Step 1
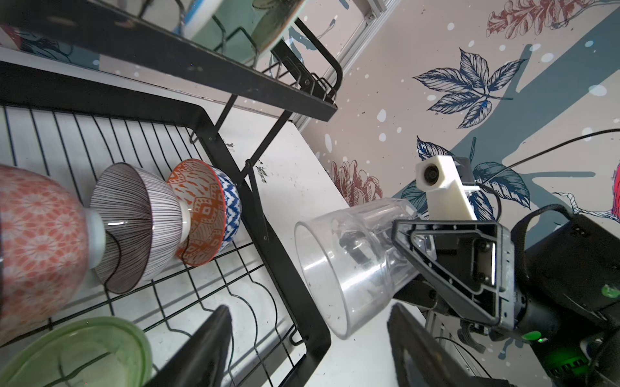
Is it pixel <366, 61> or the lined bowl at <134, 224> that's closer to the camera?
It's the lined bowl at <134, 224>.

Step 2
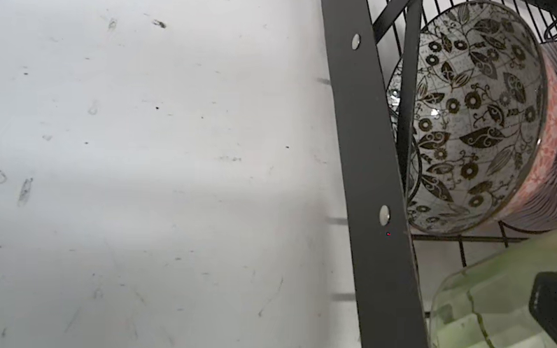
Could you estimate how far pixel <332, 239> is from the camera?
25.9 cm, roughly.

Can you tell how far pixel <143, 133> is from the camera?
It's 25.3 cm away.

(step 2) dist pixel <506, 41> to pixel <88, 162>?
My estimate is 21.4 cm.

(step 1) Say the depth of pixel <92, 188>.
It's roughly 24.5 cm from the lens.

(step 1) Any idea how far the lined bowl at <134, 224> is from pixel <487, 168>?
Straight line: 68.7 cm.

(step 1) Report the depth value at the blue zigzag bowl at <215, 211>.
It's 24.8 cm away.

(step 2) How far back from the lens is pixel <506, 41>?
The camera is 23.3 cm from pixel <506, 41>.

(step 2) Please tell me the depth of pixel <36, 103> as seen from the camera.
Roughly 24.3 cm from the viewpoint.

